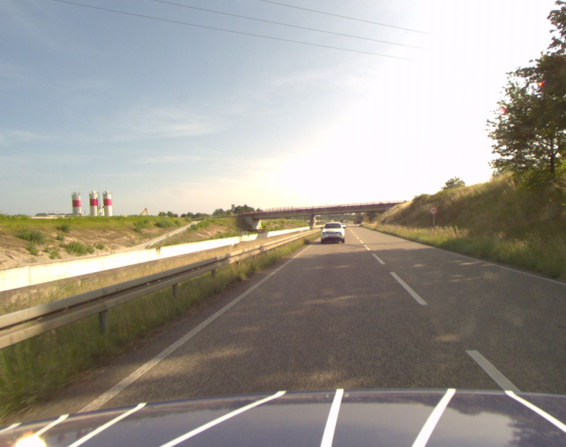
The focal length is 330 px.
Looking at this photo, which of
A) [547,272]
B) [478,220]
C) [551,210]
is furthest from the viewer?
[478,220]

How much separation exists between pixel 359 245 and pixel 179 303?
15897 millimetres

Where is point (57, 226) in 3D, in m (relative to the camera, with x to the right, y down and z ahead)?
(-40.94, 0.51, 70.52)

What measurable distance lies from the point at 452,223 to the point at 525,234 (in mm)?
11819

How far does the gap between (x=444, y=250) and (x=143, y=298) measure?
14.5m

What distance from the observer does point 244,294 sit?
27.3 ft

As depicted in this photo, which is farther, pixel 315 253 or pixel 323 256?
pixel 315 253

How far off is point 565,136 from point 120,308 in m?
22.0

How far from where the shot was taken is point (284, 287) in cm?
884

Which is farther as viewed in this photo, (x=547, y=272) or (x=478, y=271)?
(x=478, y=271)

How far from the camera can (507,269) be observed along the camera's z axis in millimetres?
9279

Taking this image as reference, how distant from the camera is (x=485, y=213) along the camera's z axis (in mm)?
21625

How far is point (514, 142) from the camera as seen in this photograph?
17.2 meters

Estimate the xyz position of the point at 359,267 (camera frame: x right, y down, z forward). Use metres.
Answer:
(2.83, 1.57, 11.43)

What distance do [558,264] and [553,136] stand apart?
1248 centimetres

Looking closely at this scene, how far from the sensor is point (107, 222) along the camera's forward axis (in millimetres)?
85709

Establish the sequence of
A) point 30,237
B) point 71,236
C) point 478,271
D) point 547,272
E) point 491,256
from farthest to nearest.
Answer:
1. point 71,236
2. point 30,237
3. point 491,256
4. point 478,271
5. point 547,272

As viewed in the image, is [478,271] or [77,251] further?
[77,251]

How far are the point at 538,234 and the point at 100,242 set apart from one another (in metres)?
70.0

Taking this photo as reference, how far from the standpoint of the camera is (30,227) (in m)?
59.8

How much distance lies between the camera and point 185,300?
24.5 feet

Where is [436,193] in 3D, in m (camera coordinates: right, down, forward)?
(24.17, -4.74, 47.91)

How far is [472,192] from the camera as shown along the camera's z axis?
3193 centimetres
